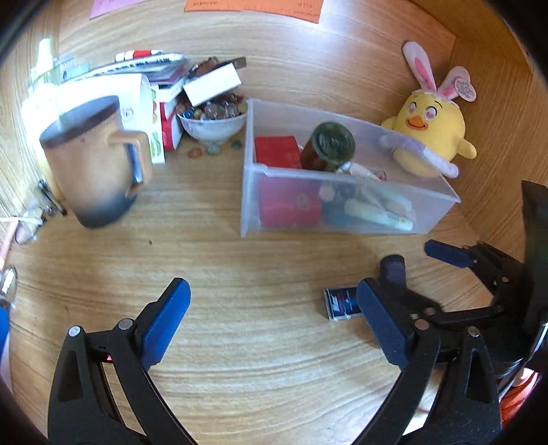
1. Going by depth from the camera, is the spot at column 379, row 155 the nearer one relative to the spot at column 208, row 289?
nope
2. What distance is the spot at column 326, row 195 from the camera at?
about 164 millimetres
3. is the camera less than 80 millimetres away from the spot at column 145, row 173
nope
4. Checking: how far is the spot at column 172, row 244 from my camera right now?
about 174 millimetres
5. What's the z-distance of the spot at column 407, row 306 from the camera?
about 117 millimetres
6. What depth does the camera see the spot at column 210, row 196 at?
about 220 millimetres
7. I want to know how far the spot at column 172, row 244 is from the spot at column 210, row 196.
about 70 millimetres
